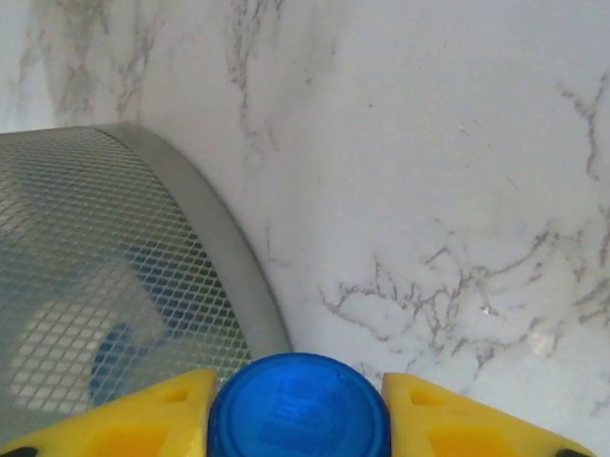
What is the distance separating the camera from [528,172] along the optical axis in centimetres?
10.0

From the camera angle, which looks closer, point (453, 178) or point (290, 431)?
point (290, 431)

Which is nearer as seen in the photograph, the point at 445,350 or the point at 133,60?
the point at 445,350

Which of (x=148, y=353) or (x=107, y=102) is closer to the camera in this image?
(x=148, y=353)

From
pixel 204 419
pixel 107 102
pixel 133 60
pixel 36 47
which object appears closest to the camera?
pixel 204 419

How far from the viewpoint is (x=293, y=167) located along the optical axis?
15.0cm

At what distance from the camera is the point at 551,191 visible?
9.8cm

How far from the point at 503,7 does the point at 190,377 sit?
0.305ft

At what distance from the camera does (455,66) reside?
0.344 feet

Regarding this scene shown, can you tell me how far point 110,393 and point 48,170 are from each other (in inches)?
3.05

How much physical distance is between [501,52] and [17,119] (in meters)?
0.337

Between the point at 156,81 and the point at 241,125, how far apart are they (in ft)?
0.178

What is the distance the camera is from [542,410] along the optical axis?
11.3 centimetres

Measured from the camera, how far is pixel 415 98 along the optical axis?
114 millimetres

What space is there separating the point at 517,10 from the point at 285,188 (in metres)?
0.084

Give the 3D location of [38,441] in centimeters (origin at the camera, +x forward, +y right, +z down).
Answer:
(6.6, -3.6, 2.9)

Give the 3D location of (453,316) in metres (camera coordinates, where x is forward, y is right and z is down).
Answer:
(0.124, 0.038, 0.022)

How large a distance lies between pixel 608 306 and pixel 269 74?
106 mm

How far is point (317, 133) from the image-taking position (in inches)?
5.46

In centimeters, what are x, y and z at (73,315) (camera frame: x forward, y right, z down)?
(13.1, -6.3, 2.4)

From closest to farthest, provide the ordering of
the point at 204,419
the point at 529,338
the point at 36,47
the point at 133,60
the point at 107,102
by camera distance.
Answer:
the point at 204,419 → the point at 529,338 → the point at 133,60 → the point at 107,102 → the point at 36,47

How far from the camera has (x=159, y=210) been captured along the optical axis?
16.2 cm

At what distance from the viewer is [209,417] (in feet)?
0.255
